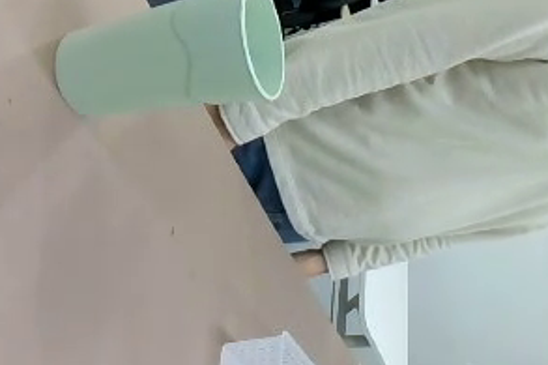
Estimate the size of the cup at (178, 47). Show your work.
Physical span ≈ 17.0 cm
Edges: (57, 58), (281, 38)
Apparent span = √((281 - 57)² + (58 - 38)²) = 225 px
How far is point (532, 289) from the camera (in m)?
3.26
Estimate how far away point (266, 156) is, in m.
0.97
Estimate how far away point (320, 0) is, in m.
2.16
